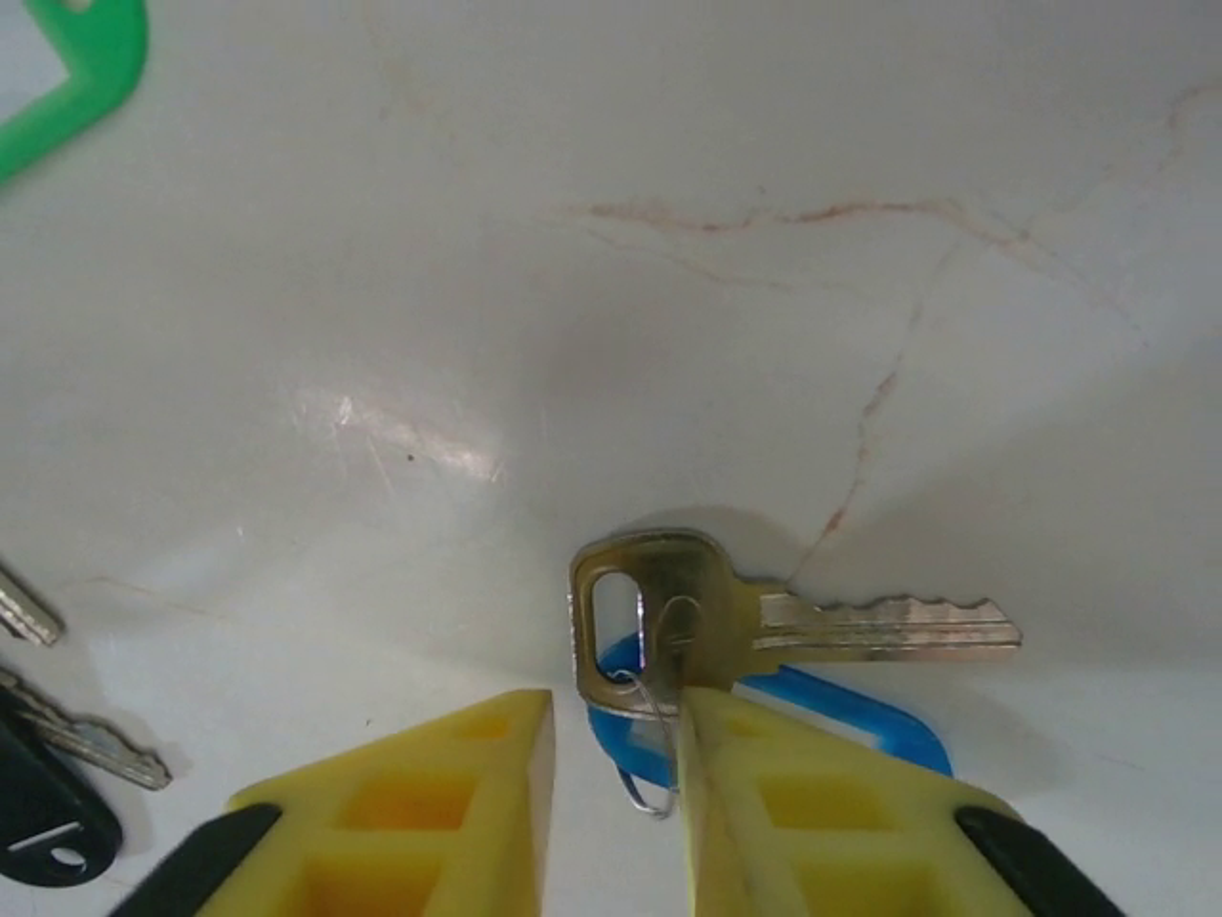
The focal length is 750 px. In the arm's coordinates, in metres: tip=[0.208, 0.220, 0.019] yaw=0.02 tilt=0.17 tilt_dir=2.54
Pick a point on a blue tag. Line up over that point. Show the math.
Blue tag: pixel (850, 711)
Where the gripper would land: (623, 699)
Error right in the picture ≈ 0.029 m
Error up in the picture ≈ 0.000 m
Picture right, in the arm's axes = (cos(yaw), sin(yaw)) = (cos(0.02), sin(0.02)) = (1.000, 0.020)
Picture up, in the arm's axes = (-sin(yaw), cos(yaw)) = (-0.020, 1.000)
Move = error right × picture right + error up × picture up = 0.029 × (1.000, 0.020) + 0.000 × (-0.020, 1.000) = (0.029, 0.001) m
Target = tip + move = (0.208, 0.220) + (0.029, 0.001) = (0.237, 0.221) m
Length of the move = √(0.029² + 0.001²) = 0.029 m
Lined up before moving (within 0.02 m)? 0.029 ≥ 0.02, so no
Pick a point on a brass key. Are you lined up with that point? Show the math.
Brass key: pixel (764, 621)
Where the gripper would land: (623, 699)
Error right in the picture ≈ 0.017 m
Error up in the picture ≈ 0.014 m
Picture right, in the arm's axes = (cos(yaw), sin(yaw)) = (cos(0.02), sin(0.02)) = (1.000, 0.020)
Picture up, in the arm's axes = (-sin(yaw), cos(yaw)) = (-0.020, 1.000)
Move = error right × picture right + error up × picture up = 0.017 × (1.000, 0.020) + 0.014 × (-0.020, 1.000) = (0.017, 0.014) m
Target = tip + move = (0.208, 0.220) + (0.017, 0.014) = (0.225, 0.234) m
Length of the move = √(0.017² + 0.014²) = 0.022 m
Lined up (within 0.02 m)? 0.022 ≥ 0.02, so no
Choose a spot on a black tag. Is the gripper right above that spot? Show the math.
Black tag: pixel (37, 828)
Where the gripper would land: (623, 699)
Error right in the picture ≈ -0.099 m
Error up in the picture ≈ -0.037 m
Picture right, in the arm's axes = (cos(yaw), sin(yaw)) = (cos(0.02), sin(0.02)) = (1.000, 0.020)
Picture up, in the arm's axes = (-sin(yaw), cos(yaw)) = (-0.020, 1.000)
Move = error right × picture right + error up × picture up = -0.099 × (1.000, 0.020) + (-0.037) × (-0.020, 1.000) = (-0.098, -0.039) m
Target = tip + move = (0.208, 0.220) + (-0.098, -0.039) = (0.110, 0.181) m
Length of the move = √((-0.098)² + (-0.039)²) = 0.105 m
Lined up (within 0.02 m)? 0.105 ≥ 0.02, so no
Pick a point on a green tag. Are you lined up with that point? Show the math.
Green tag: pixel (69, 58)
Where the gripper would land: (623, 699)
Error right in the picture ≈ -0.060 m
Error up in the picture ≈ 0.077 m
Picture right, in the arm's axes = (cos(yaw), sin(yaw)) = (cos(0.02), sin(0.02)) = (1.000, 0.020)
Picture up, in the arm's axes = (-sin(yaw), cos(yaw)) = (-0.020, 1.000)
Move = error right × picture right + error up × picture up = -0.060 × (1.000, 0.020) + 0.077 × (-0.020, 1.000) = (-0.062, 0.076) m
Target = tip + move = (0.208, 0.220) + (-0.062, 0.076) = (0.146, 0.296) m
Length of the move = √((-0.062)² + 0.076²) = 0.098 m
Lined up (within 0.02 m)? 0.098 ≥ 0.02, so no
